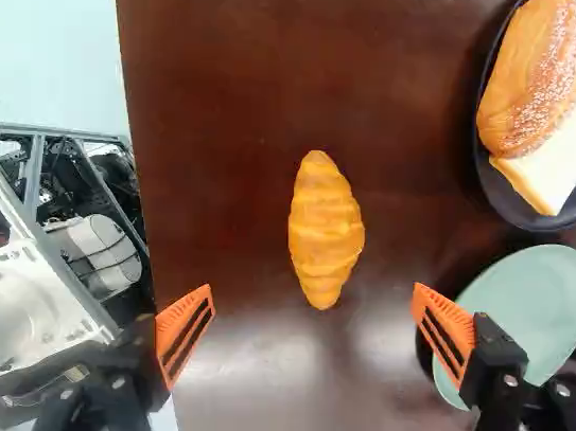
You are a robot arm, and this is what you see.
Relative to the croissant, the green plate near x=537, y=292 in camera depth is farther.
Vertical direction in the photo, the croissant to the green plate near x=537, y=292: down.
Horizontal move in the image needed to bring the croissant to the green plate near x=537, y=292: right.
